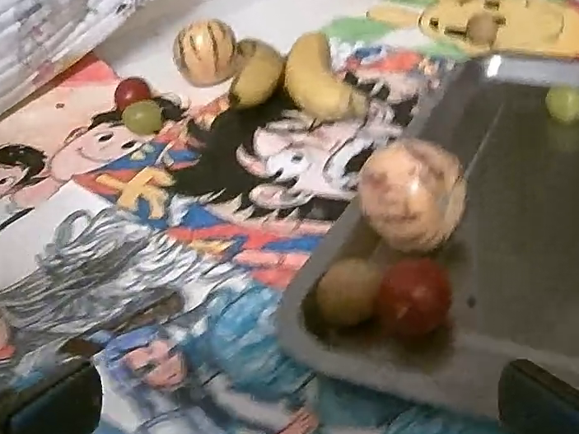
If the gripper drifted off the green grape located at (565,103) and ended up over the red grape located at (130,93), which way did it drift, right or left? left
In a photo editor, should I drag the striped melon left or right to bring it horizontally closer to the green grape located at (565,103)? right
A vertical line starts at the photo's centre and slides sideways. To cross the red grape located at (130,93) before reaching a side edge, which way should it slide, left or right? left
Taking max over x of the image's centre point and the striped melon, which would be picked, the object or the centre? the object
